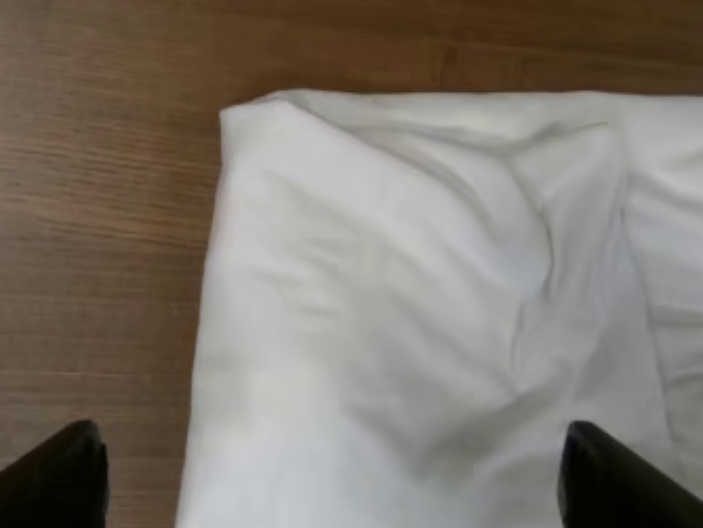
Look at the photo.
Should the end effector go left or right so it's aligned with the white fabric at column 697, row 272? Right.
In gripper-forward terms, how far away is the white fabric from the tips? About 7.9 inches.
